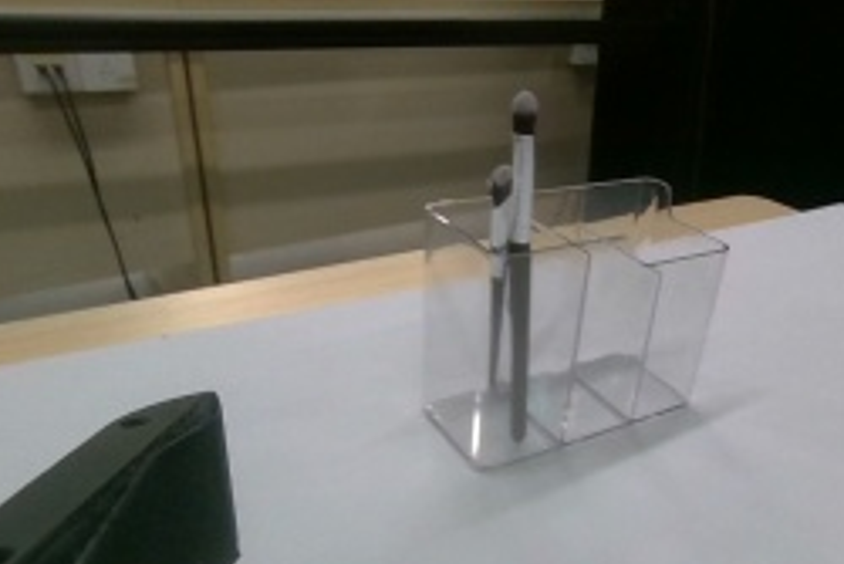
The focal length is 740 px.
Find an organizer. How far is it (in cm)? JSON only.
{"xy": [595, 322], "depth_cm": 30.3}
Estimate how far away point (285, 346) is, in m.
0.394
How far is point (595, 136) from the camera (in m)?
1.482
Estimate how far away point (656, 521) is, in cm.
29.7
